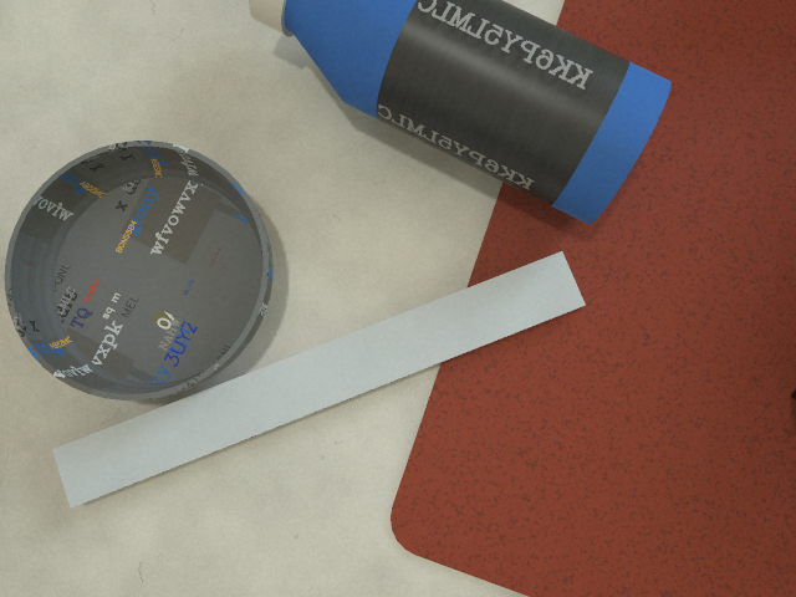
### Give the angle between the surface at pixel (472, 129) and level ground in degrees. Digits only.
58

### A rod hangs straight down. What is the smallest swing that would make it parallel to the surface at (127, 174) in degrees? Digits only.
21

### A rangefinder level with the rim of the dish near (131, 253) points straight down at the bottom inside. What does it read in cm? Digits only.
2.2

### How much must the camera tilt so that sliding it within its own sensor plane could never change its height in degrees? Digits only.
8

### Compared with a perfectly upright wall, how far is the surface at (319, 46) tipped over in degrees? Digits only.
23

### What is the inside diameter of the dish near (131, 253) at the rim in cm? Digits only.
8.7

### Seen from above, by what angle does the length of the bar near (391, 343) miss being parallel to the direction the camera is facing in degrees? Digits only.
69

